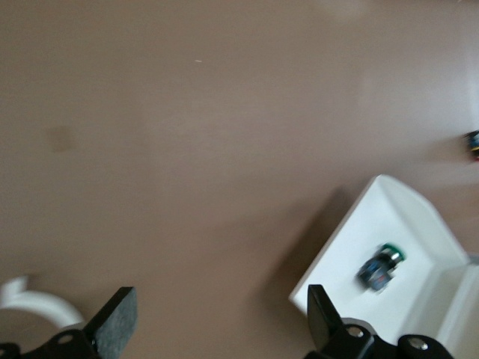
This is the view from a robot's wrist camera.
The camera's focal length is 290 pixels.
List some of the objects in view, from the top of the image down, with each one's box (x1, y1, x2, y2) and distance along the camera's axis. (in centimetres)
- white plastic box: [290, 175, 479, 359]; 55.5 cm
- white curved plastic object: [0, 276, 84, 328]; 32.7 cm

